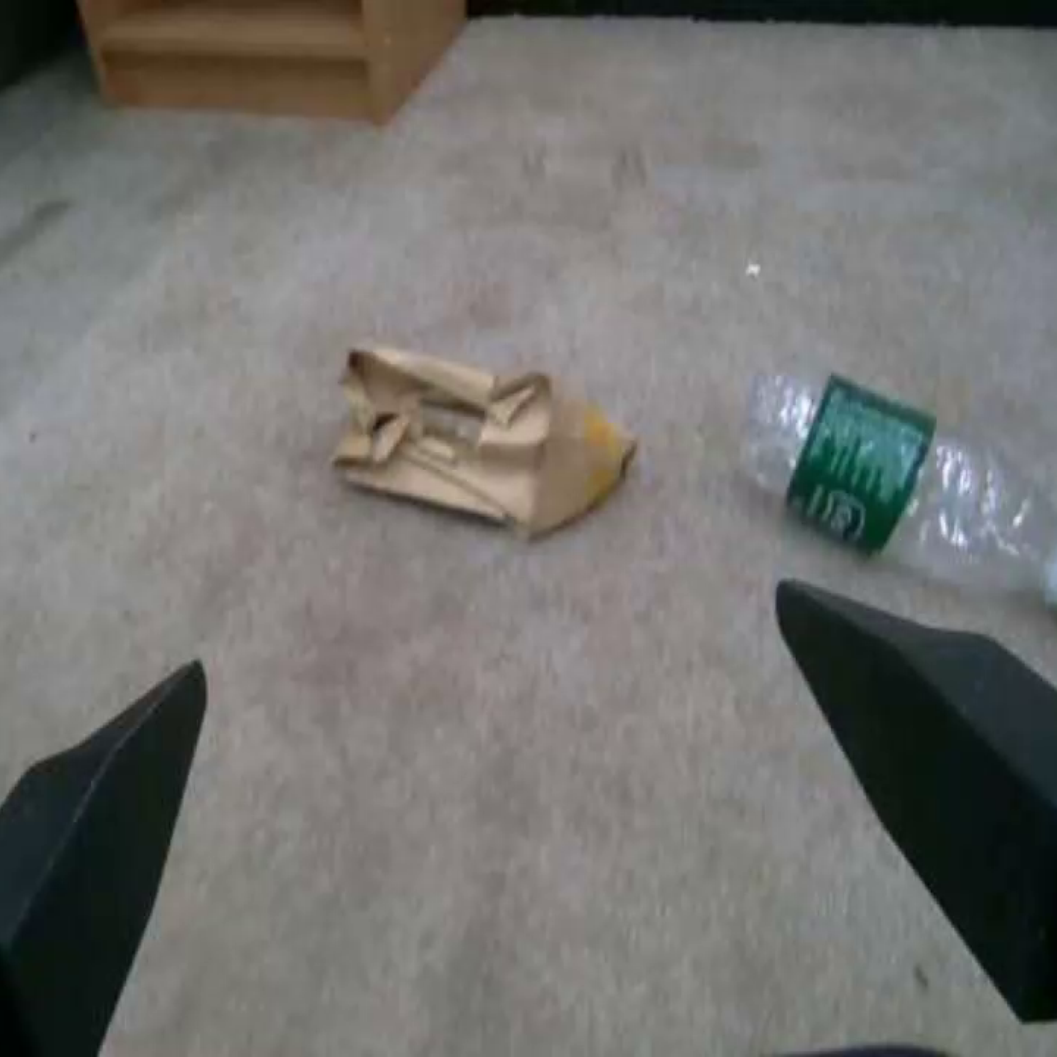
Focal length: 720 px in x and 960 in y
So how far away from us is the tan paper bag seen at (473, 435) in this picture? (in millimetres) 409 mm
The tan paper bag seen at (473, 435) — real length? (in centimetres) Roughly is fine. 17 cm
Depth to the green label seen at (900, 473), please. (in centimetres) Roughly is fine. 35 cm
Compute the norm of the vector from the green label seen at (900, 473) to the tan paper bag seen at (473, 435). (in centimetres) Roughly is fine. 22 cm
